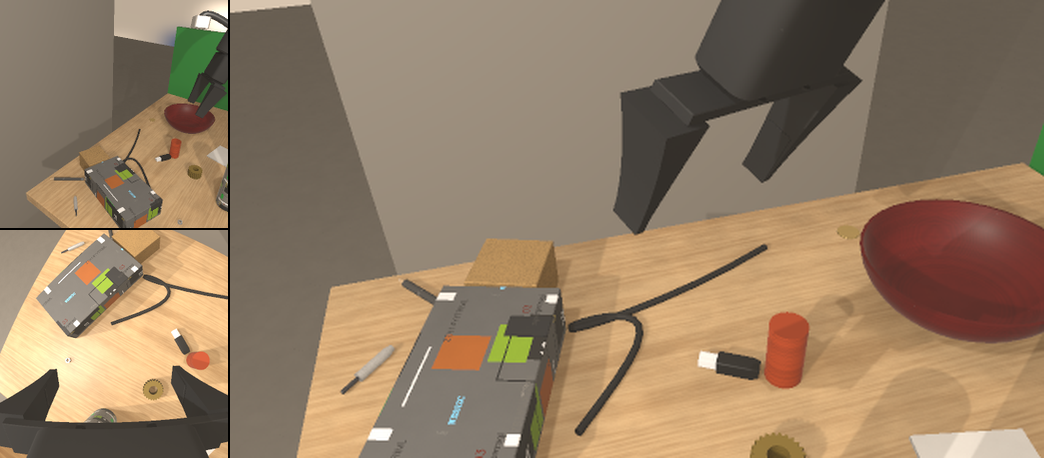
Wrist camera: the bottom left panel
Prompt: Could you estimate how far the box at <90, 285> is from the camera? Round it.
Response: 37 cm.

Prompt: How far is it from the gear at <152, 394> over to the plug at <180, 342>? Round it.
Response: 11 cm.

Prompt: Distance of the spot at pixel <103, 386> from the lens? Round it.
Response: 41 cm.

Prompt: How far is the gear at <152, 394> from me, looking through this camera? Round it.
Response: 37 cm.

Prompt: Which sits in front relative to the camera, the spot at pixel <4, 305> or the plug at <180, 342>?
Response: The plug at <180, 342>.

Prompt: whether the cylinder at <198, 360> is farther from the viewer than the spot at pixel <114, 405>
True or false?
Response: False.

